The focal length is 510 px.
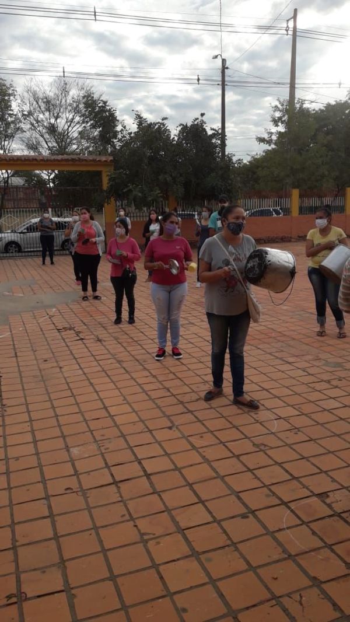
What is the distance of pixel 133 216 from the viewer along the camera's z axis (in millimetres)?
20078

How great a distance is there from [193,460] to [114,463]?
57 cm

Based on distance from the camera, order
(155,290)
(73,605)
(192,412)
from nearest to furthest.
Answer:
(73,605), (192,412), (155,290)

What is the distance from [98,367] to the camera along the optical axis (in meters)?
5.82

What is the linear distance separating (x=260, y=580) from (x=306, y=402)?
2302mm

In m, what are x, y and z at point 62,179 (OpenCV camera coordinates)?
(-5.24, -6.11, 23.77)

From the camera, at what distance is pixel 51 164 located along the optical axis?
18750 millimetres

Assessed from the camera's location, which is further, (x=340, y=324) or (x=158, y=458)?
(x=340, y=324)

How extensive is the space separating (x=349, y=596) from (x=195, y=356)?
12.5ft

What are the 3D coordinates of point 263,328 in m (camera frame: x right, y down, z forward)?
(1.28, 0.26, 7.39)

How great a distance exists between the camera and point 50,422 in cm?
441

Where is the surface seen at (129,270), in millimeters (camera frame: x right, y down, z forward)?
(-683, -605, 7637)

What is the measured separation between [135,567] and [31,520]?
0.78 m

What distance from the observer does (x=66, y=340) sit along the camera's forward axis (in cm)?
711

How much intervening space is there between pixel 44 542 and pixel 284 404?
8.20ft

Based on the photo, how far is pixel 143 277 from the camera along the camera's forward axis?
13156 millimetres

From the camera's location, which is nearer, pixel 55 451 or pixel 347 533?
pixel 347 533

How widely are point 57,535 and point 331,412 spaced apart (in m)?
2.53

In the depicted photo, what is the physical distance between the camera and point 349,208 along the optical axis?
24000 mm

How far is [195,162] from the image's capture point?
19859 mm

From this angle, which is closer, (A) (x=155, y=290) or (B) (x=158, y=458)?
(B) (x=158, y=458)

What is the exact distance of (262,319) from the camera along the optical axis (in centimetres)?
804

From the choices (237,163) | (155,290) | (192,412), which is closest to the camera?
(192,412)
